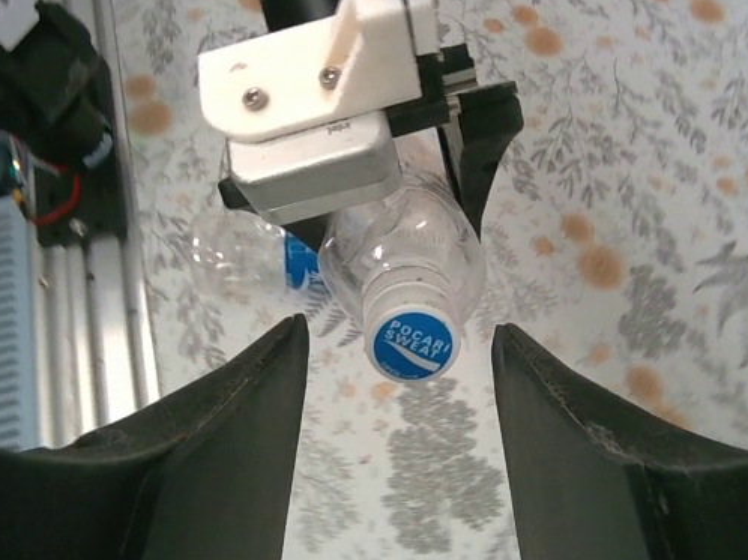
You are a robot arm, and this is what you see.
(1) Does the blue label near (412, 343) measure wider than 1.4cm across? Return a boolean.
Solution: True
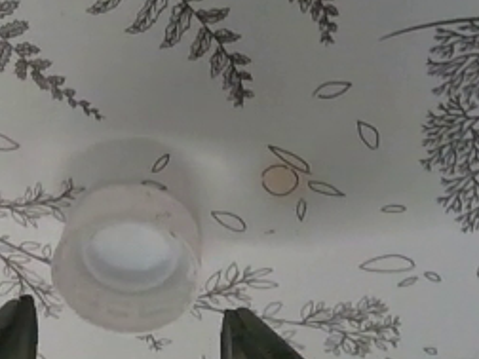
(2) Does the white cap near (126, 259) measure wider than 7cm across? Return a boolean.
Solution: False
